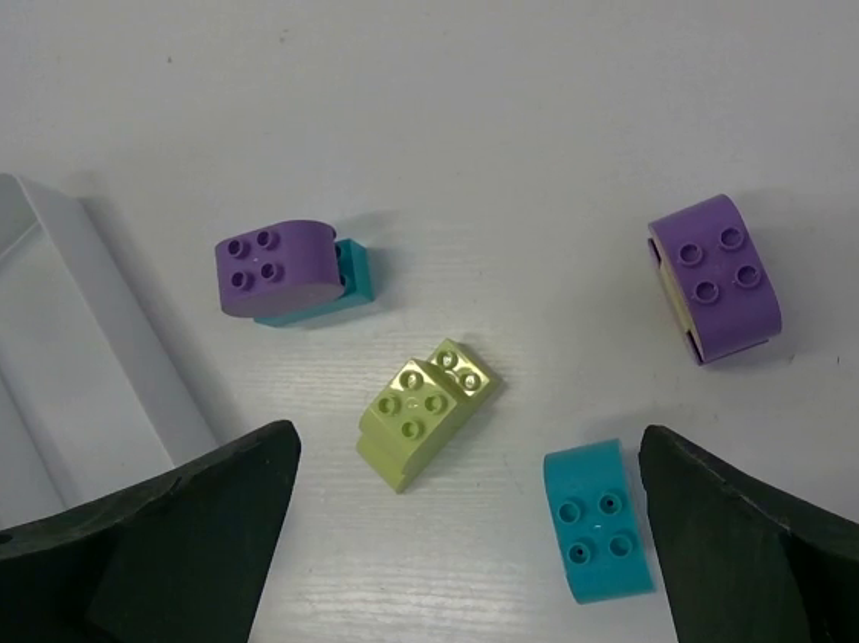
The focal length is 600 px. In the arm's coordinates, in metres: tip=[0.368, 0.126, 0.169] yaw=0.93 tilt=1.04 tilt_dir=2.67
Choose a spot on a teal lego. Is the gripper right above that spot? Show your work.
Teal lego: at (586, 480)
Where the gripper would land: (564, 443)
Gap right in the image: about 0.018 m
Gap up in the image: about -0.015 m
Image right, in the arm's axes = (cos(yaw), sin(yaw)) = (cos(0.93), sin(0.93)) = (0.598, 0.802)
Image up, in the arm's axes = (-sin(yaw), cos(yaw)) = (-0.802, 0.598)
Move = gap right * image right + gap up * image up = 0.018 * (0.598, 0.802) + (-0.015) * (-0.802, 0.598) = (0.023, 0.005) m
New position = tip + move = (0.368, 0.126) + (0.023, 0.005) = (0.391, 0.131) m
Distance to move = sqrt(0.023^2 + 0.005^2) = 0.024 m
Lined up (within 0.02 m)? 0.024 >= 0.02, so no
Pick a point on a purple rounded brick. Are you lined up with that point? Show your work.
Purple rounded brick: at (280, 268)
Where the gripper would land: (564, 443)
Gap right in the image: about -0.119 m
Gap up in the image: about 0.080 m
Image right, in the arm's axes = (cos(yaw), sin(yaw)) = (cos(0.93), sin(0.93)) = (0.598, 0.802)
Image up, in the arm's axes = (-sin(yaw), cos(yaw)) = (-0.802, 0.598)
Move = gap right * image right + gap up * image up = -0.119 * (0.598, 0.802) + 0.080 * (-0.802, 0.598) = (-0.135, -0.048) m
New position = tip + move = (0.368, 0.126) + (-0.135, -0.048) = (0.233, 0.078) m
Distance to move = sqrt((-0.135)^2 + (-0.048)^2) = 0.143 m
Lined up (within 0.02 m)? 0.143 >= 0.02, so no
